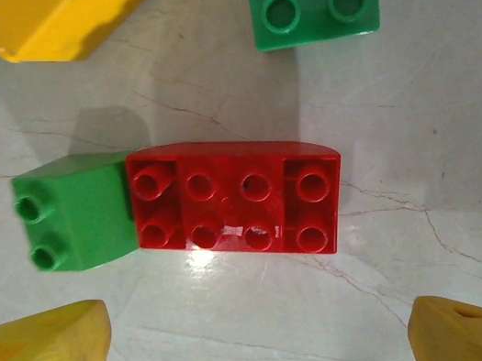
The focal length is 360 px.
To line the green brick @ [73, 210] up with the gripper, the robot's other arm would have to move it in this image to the right.
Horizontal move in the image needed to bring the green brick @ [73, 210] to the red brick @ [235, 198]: right.
